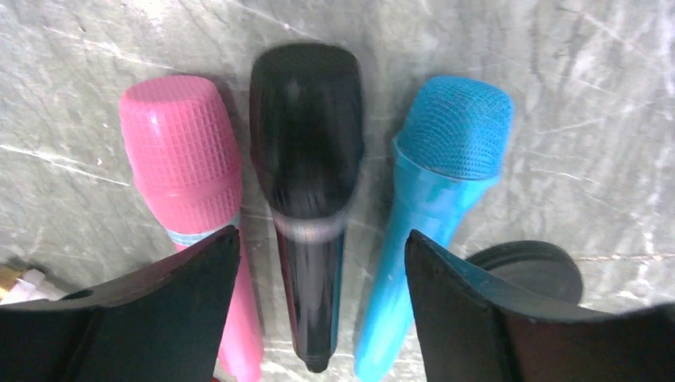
Must the end effector translate rightward to align with the pink microphone at <182, 151>? Write 1 for yes and 0 for no.

0

The black microphone at <306, 160> closer than 0.64 inches to the fingertips? Write 1 for yes and 0 for no.

0

Tell me the distance between the camera and the pink microphone at <182, 151>. Round it. Spell it out.

five inches

